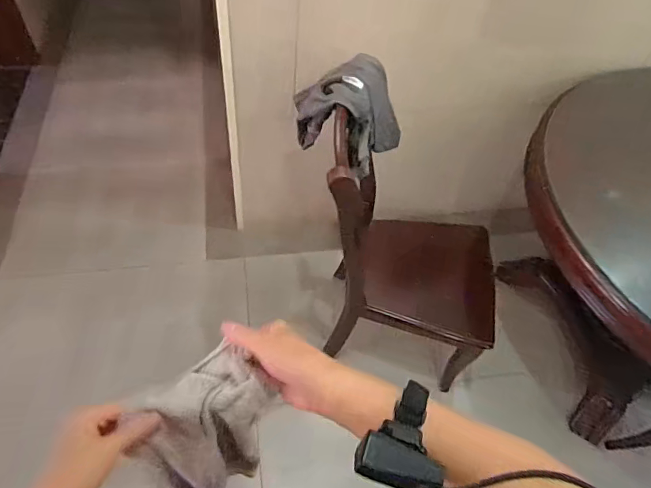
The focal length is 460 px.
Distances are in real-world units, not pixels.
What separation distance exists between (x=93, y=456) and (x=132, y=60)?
254.9cm

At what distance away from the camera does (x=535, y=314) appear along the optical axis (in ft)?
5.879

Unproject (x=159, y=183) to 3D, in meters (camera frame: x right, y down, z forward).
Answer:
(-0.734, -0.268, 1.967)

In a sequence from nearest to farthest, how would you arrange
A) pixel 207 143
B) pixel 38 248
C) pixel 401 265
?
pixel 401 265
pixel 38 248
pixel 207 143

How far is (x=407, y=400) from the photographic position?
424 millimetres

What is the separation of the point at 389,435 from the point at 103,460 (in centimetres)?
25.1

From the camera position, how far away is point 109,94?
240.3cm

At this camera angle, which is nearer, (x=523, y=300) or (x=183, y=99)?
(x=523, y=300)

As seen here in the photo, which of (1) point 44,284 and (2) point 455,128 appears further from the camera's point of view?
(2) point 455,128

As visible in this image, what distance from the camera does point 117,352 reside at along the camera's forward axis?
1.783 m

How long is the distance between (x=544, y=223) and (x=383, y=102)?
53.5cm

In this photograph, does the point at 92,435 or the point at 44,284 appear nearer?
the point at 92,435

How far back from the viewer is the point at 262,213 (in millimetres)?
1816

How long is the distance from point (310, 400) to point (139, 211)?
5.585ft

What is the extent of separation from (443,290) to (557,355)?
578 millimetres

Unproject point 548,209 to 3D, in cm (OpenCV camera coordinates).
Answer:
(57.5, -9.3, 120.7)

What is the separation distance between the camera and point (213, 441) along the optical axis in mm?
475

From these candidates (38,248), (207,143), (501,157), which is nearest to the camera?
(38,248)

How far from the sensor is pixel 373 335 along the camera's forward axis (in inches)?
74.87

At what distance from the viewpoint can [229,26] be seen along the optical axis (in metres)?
1.231

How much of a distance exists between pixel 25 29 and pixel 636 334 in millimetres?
2877

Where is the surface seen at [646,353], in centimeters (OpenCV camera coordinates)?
(70.9, 24.0, 106.3)

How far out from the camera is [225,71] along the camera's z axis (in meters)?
1.338
